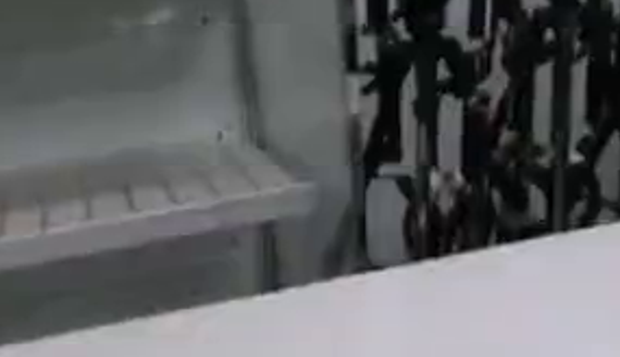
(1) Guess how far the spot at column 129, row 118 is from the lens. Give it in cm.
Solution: 124.0 cm.
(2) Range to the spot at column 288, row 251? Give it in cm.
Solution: 132.5 cm.
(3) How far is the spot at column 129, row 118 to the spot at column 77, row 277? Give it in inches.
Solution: 11.5 in.
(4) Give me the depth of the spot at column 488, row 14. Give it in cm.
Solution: 101.8 cm.
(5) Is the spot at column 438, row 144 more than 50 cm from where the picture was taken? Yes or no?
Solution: Yes.
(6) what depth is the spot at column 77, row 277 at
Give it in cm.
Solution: 121.9 cm.
